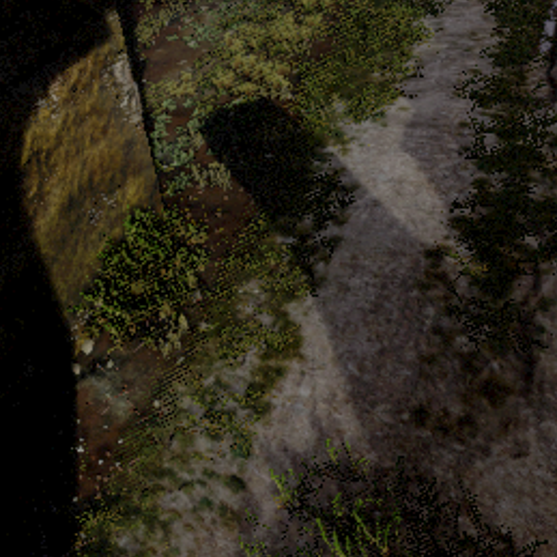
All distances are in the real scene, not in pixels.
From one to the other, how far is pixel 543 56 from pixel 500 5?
4.24 ft

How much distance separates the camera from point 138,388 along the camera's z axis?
6437 millimetres

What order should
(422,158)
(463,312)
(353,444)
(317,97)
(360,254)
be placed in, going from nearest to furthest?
(353,444)
(463,312)
(360,254)
(422,158)
(317,97)

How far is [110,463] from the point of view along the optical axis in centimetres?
601

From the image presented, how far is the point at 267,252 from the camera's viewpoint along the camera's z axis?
7184mm

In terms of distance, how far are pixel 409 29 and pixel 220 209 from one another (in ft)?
12.2

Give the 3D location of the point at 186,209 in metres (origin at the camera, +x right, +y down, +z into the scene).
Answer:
(-1.05, -0.78, 7.70)

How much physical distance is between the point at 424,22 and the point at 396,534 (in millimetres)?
6786

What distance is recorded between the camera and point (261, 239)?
7332 millimetres

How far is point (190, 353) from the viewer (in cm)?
655

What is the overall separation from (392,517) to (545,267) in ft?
8.45

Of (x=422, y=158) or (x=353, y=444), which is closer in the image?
(x=353, y=444)

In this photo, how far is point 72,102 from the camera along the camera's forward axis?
226 inches

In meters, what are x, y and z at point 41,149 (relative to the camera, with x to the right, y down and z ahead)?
(-1.99, -1.07, 5.50)

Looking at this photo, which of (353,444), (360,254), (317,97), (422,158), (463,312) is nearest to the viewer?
(353,444)

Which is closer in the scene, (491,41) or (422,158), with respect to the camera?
(422,158)

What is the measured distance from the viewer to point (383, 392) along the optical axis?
6.00m

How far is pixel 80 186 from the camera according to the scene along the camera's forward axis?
613cm

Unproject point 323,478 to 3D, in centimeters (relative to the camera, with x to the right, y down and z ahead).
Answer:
(26, 141, 566)

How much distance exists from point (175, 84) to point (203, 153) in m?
1.60

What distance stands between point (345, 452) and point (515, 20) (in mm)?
6266

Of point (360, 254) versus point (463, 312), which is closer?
point (463, 312)

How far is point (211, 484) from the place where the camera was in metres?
5.73
